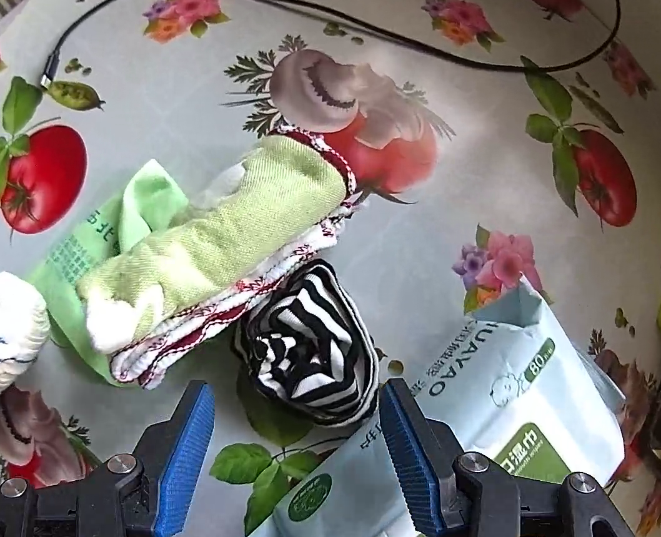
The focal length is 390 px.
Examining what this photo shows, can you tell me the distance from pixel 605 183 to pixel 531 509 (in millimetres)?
226

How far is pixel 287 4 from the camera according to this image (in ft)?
0.662

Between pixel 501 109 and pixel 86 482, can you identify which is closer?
pixel 86 482

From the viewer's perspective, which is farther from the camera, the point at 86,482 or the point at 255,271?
the point at 255,271

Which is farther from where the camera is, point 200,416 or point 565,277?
point 565,277

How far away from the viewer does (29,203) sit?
0.551ft

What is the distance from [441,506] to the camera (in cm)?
6.8

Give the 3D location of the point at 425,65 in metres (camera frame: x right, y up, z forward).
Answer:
(0.059, 0.121, 0.203)

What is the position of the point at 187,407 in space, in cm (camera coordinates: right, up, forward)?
(-3.9, -3.9, 9.7)

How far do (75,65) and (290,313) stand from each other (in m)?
0.214

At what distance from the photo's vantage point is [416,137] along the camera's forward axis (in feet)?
0.634

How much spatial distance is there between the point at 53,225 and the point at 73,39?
0.140 meters

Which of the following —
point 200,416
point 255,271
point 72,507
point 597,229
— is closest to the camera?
point 72,507

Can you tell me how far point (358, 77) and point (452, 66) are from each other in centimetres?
6.2

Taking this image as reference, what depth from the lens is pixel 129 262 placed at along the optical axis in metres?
0.110

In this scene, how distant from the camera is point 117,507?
0.055m

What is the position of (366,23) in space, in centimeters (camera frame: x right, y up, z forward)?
(2.5, 14.9, 20.0)

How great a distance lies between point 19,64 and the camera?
177 mm

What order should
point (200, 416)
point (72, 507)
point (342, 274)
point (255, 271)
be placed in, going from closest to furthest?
1. point (72, 507)
2. point (200, 416)
3. point (255, 271)
4. point (342, 274)

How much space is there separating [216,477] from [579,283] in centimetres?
22.1

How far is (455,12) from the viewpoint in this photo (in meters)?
0.215

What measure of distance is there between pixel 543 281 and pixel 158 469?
7.80 inches

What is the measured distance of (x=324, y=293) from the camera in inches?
6.06
